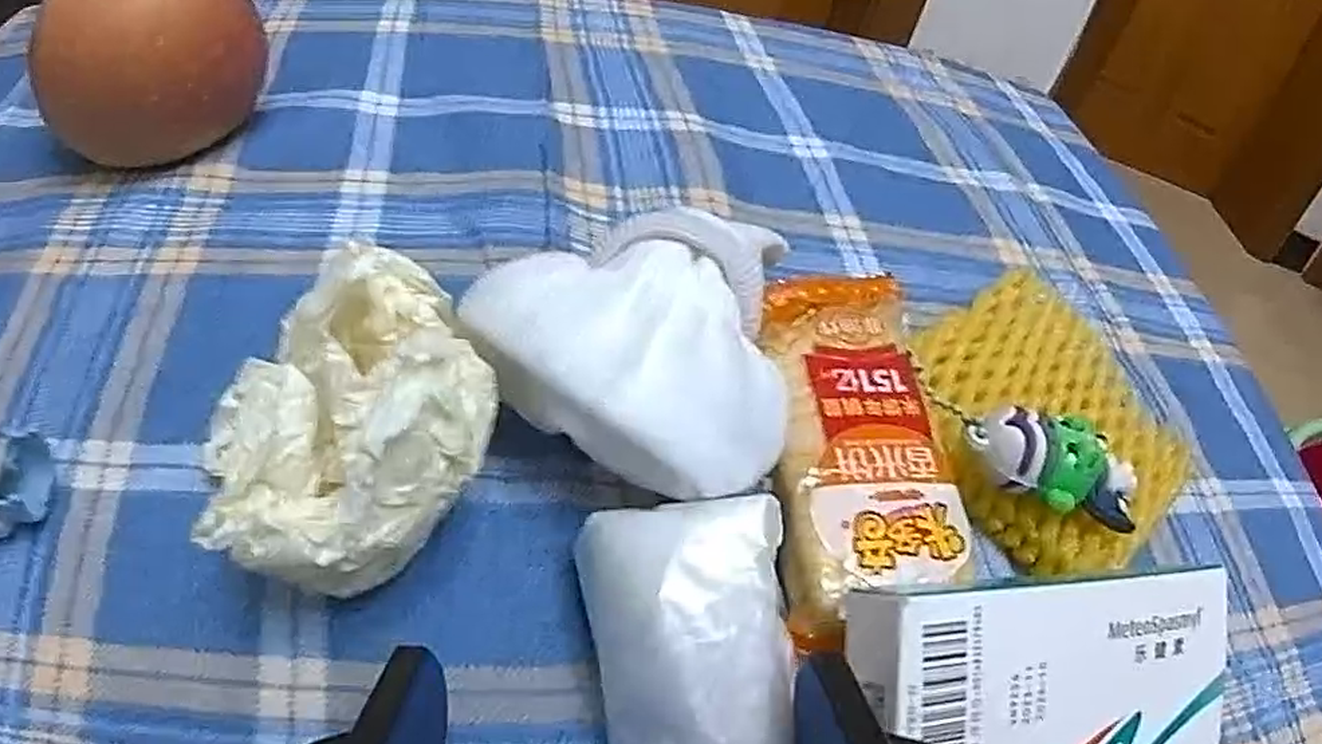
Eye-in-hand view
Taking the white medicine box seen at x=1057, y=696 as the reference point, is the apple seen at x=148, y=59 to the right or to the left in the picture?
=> left
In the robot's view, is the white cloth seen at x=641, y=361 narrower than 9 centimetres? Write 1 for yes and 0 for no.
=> 1
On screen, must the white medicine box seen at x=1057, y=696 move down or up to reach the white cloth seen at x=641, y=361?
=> up
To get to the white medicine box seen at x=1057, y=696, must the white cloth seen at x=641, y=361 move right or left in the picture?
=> right
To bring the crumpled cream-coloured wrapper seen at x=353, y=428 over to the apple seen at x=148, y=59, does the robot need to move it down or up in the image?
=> up
